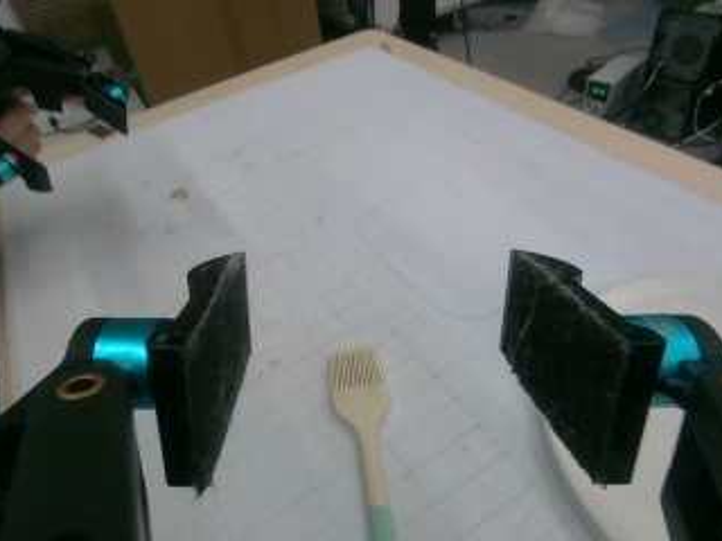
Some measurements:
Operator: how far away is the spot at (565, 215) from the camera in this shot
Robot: I'd estimate 39.1 centimeters.
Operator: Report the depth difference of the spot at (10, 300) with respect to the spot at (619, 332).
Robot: It's 31.6 centimeters deeper.
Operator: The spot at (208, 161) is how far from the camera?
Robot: About 50.9 centimeters.
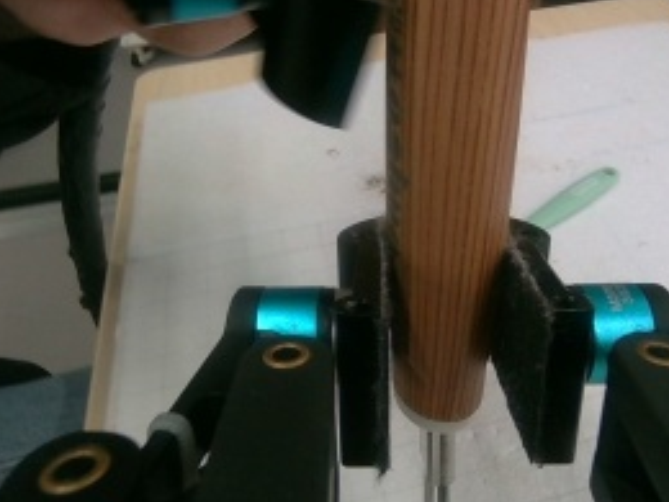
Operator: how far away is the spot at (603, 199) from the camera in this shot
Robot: I'd estimate 35.4 centimeters.
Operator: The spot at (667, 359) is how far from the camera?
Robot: About 6.3 centimeters.
